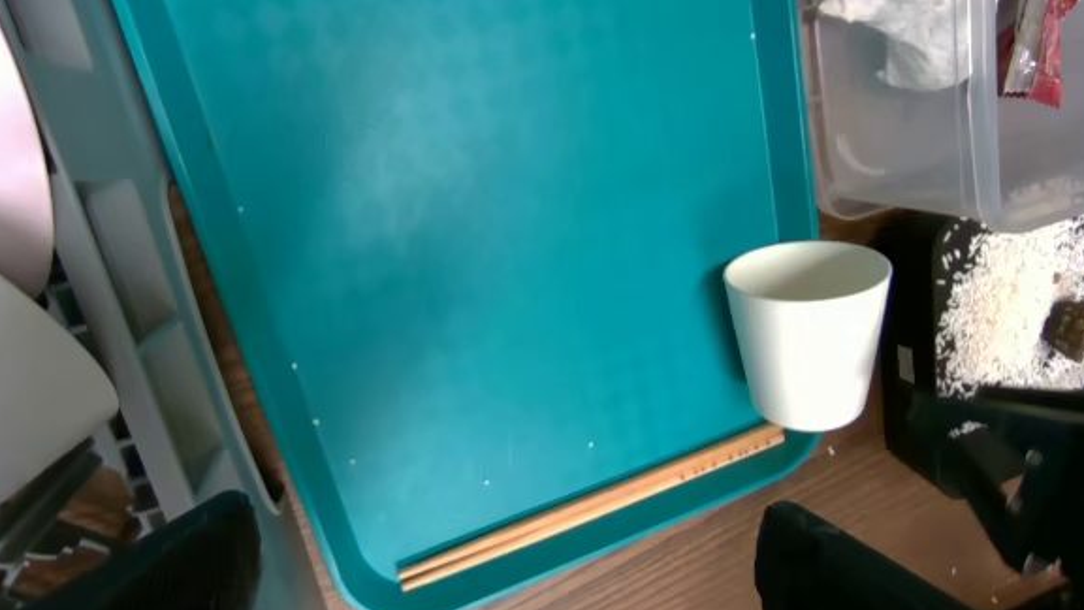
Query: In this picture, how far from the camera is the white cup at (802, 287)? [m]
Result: 0.33 metres
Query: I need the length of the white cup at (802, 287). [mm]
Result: 101 millimetres
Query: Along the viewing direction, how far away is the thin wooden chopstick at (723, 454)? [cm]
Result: 37 centimetres
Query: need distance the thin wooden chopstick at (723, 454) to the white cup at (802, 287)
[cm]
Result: 11 centimetres
